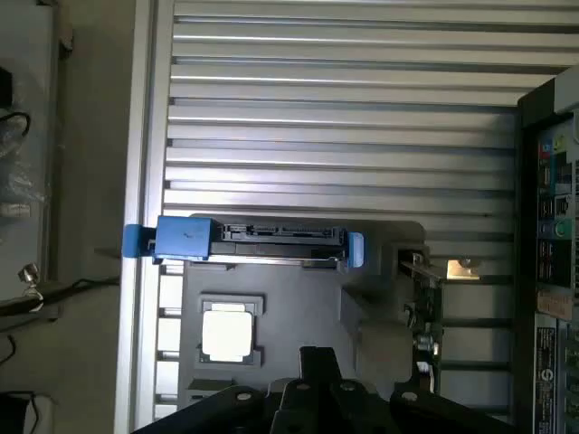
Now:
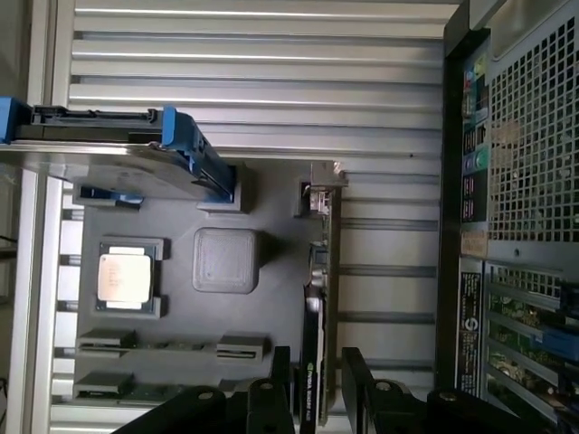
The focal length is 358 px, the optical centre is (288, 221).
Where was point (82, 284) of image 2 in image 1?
[184, 337]
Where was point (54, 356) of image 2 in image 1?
[156, 402]
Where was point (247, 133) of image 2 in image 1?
[334, 194]
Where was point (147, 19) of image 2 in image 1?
[238, 86]
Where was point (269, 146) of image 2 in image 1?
[354, 206]
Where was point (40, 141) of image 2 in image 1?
[233, 256]
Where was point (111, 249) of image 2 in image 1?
[213, 306]
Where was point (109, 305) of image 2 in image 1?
[212, 358]
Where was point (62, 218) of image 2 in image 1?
[161, 273]
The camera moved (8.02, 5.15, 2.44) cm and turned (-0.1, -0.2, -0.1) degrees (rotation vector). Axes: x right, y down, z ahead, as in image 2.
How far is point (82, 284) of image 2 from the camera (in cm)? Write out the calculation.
Match in image 1: (184, 337)
Lens distortion: small
Without the rotation = (184, 337) rotated by (0.1, 0.2, 0.1) degrees = (185, 336)
Parallax in x = 185 − 82 = 103 px
Pixels from centre = 185 − 288 = -103 px
Depth = (focal length × move right − pixels from centre × move ahead) ÷ parallax = (358 × 8.02 − (-103) × 2.44) ÷ 103 = (2871.16 − (-251.32)) ÷ 103 = 3122.48 ÷ 103 = 30.3 cm
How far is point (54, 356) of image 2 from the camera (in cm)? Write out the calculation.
Match in image 1: (156, 402)
Lens distortion: small
Without the rotation = (156, 402) rotated by (0.1, 0.2, 0.1) degrees = (157, 401)
Parallax in x = 157 − 54 = 103 px
Pixels from centre = 157 − 288 = -131 px
Depth = (focal length × move right − pixels from centre × move ahead) ÷ parallax = (358 × 8.02 − (-131) × 2.44) ÷ 103 = (2871.16 − (-319.64)) ÷ 103 = 3190.8 ÷ 103 = 31.0 cm
